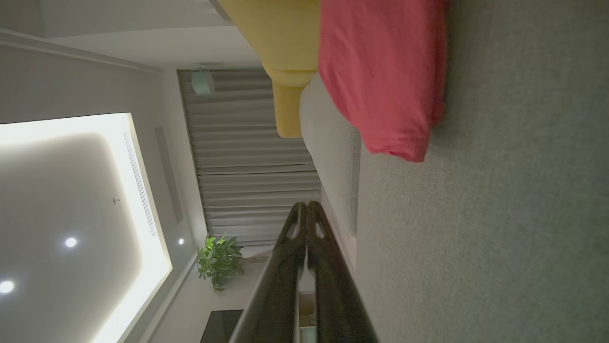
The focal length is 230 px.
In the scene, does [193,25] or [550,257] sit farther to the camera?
[193,25]

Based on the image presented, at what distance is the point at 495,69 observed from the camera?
12.3cm

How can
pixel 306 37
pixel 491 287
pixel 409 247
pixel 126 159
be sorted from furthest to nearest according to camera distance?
pixel 126 159 > pixel 306 37 > pixel 409 247 > pixel 491 287

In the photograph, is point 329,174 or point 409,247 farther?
point 329,174

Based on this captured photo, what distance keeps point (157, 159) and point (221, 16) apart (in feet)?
7.726

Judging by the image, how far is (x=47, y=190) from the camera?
171.7 cm

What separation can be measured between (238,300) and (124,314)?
4.049 feet

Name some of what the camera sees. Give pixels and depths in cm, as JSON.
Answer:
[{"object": "garment", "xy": [381, 72], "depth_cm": 17.8}]

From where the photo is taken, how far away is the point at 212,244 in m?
3.429

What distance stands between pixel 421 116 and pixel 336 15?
0.124 m

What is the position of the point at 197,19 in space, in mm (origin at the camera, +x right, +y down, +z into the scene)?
(-694, -1102, 1477)

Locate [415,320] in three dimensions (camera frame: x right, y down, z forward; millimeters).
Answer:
(101, 120, 212)

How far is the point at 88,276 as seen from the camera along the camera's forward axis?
6.690 feet

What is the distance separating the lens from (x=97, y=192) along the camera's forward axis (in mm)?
2197

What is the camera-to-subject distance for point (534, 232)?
0.107 meters

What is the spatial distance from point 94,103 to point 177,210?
6.240 ft

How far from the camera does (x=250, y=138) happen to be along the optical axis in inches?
142.69

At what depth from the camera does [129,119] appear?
8.528 feet
